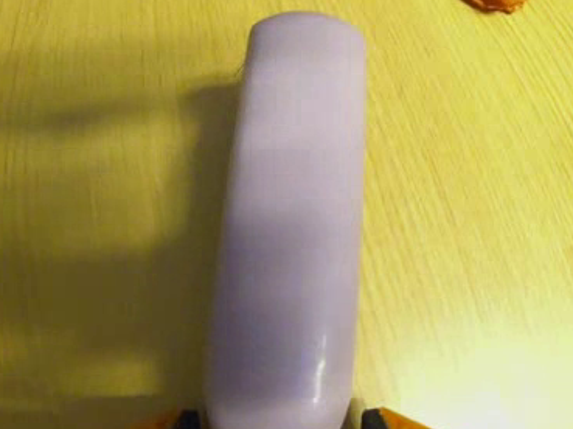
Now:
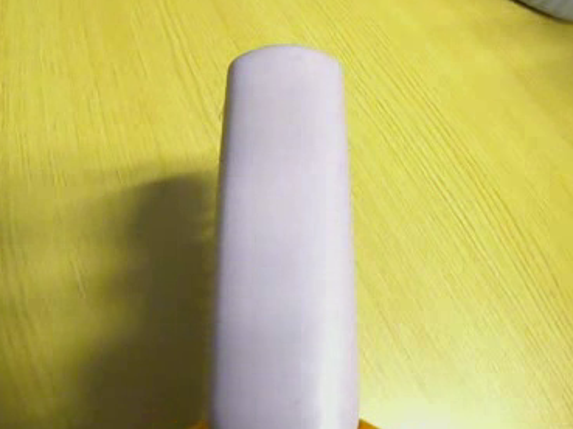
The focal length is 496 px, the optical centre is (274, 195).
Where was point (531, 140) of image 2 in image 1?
out of view
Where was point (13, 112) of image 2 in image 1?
[77, 21]
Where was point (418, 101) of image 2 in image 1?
[557, 27]
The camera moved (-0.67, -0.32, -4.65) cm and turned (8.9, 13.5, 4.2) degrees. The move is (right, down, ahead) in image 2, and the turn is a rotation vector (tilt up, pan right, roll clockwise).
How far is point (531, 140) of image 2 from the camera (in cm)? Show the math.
In image 1: out of view, so can't triangulate
Depth by eye ≈ 30.5 cm
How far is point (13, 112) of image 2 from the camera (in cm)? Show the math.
In image 1: (77, 21)
Lens distortion: too large to triangulate
Depth by eye ≈ 24.8 cm
